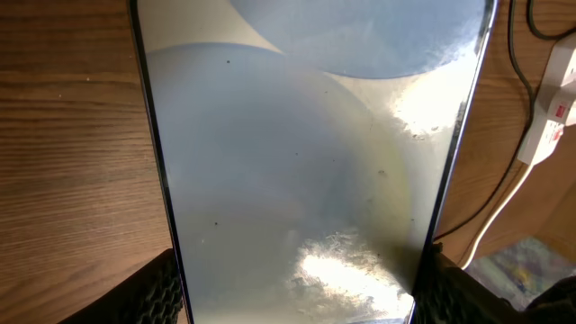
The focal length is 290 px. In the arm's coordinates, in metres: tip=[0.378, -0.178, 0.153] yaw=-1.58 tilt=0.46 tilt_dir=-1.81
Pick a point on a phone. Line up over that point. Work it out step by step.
Phone: at (309, 93)
Spot straight below the gripper: (285, 266)
Gap right in the picture ≈ 0.006 m
Gap up in the picture ≈ 0.057 m
Picture right, in the arm's axes = (cos(yaw), sin(yaw)) = (cos(-1.58), sin(-1.58)) = (-0.009, -1.000)
Picture up, in the arm's axes = (-sin(yaw), cos(yaw)) = (1.000, -0.009)
Move = gap right * picture right + gap up * picture up = 0.006 * (-0.009, -1.000) + 0.057 * (1.000, -0.009) = (0.057, -0.007) m
New position = tip + move = (0.378, -0.178) + (0.057, -0.007) = (0.435, -0.185) m
Length of the move = sqrt(0.057^2 + (-0.007)^2) = 0.057 m
Lined up before the move (within 0.02 m)? 0.057 >= 0.02, so no
